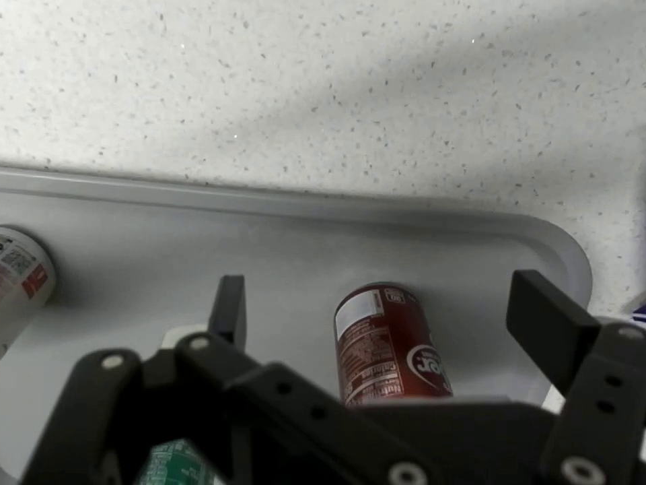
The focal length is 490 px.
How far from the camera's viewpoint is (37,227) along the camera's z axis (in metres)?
0.280

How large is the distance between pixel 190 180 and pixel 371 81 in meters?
0.113

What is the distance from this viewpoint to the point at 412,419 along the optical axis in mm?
92

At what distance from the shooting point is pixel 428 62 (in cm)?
25.1

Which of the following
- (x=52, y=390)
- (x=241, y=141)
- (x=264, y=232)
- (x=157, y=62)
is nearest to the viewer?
(x=157, y=62)

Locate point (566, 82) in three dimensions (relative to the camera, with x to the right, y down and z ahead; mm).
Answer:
(123, -81, 259)

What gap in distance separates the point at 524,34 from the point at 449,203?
0.093 metres

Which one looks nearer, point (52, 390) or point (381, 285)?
point (381, 285)

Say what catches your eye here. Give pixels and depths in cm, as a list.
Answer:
- dark red can (388,349): 25.4 cm

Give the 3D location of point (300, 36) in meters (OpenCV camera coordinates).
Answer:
(-0.011, -0.102, 0.242)

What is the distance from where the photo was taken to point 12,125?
0.841 ft

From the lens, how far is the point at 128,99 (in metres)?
0.253

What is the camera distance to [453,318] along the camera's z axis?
0.325m

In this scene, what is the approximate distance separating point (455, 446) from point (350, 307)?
21.2cm

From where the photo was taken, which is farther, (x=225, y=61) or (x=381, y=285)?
(x=381, y=285)

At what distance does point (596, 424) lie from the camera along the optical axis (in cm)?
8.2

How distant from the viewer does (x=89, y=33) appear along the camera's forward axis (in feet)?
0.774

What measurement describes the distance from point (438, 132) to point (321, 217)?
78mm
